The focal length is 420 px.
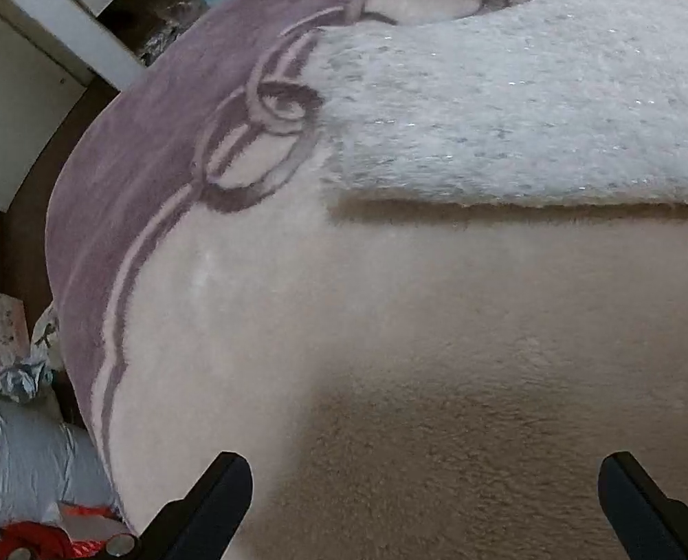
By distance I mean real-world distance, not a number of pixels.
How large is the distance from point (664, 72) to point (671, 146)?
0.139ft

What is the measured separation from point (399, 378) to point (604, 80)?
154mm

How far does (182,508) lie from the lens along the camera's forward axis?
0.257 feet

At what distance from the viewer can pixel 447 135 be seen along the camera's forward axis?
16.6 cm

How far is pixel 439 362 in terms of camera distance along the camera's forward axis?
149 millimetres

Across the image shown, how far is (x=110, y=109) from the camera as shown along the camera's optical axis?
1.346ft

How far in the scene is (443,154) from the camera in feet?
0.54

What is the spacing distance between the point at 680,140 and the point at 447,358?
0.425 feet

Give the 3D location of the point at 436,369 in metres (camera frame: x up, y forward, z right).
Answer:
(-0.032, 0.148, 0.033)

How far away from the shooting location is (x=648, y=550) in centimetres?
5.8

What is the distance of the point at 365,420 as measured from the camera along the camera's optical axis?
15.3cm

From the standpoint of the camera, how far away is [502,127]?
0.517ft

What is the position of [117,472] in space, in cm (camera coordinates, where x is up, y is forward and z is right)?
(-11.0, 21.3, -14.5)

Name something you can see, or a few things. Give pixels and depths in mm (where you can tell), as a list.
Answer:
- fluffy white garment [613, 105]: 139 mm
- pink blanket [489, 346]
